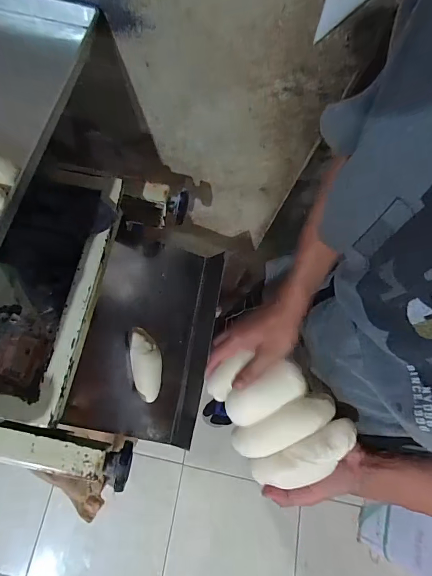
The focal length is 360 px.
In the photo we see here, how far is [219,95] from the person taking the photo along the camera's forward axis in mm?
553

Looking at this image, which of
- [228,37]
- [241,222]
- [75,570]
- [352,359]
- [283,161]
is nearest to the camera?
[352,359]

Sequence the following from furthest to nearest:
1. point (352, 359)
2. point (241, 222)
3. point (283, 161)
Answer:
point (241, 222)
point (283, 161)
point (352, 359)

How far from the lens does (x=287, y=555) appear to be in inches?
45.57

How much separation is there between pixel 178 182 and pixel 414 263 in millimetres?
603

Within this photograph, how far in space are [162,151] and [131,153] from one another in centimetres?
7.1

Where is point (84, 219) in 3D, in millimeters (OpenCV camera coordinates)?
(-203, -106, 524)

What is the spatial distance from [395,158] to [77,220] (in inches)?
16.68

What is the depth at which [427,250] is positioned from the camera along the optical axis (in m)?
0.277

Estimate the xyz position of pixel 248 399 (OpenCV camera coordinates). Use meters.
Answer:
(0.037, 0.134, 0.443)

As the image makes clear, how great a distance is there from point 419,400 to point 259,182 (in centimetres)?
54.8

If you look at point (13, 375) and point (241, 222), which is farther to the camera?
point (241, 222)

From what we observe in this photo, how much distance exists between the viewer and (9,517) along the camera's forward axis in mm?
1062

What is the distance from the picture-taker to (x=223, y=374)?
1.526ft

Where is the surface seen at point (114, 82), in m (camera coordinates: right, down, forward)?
(-0.174, -0.347, 0.576)

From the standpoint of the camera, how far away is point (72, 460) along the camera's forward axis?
485 mm

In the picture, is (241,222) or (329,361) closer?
(329,361)

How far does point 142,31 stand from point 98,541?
134.2 centimetres

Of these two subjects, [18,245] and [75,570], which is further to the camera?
[75,570]

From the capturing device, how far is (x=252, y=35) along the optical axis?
471 millimetres

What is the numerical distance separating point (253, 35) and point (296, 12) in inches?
2.23

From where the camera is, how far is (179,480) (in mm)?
1195

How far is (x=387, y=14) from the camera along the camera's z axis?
442 millimetres
